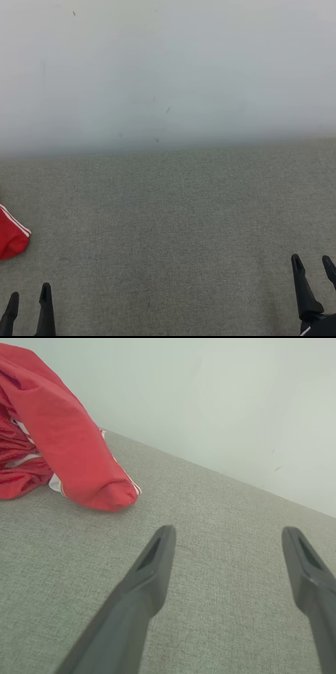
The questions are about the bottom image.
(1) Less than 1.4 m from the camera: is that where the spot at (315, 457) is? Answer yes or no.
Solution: yes
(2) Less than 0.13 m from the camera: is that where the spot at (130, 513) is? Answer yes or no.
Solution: no
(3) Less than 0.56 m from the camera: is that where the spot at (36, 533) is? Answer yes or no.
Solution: yes
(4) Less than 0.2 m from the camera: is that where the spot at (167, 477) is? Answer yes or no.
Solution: no
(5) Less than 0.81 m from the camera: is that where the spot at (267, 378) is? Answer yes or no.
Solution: yes
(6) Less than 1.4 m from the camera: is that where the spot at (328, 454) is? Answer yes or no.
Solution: yes
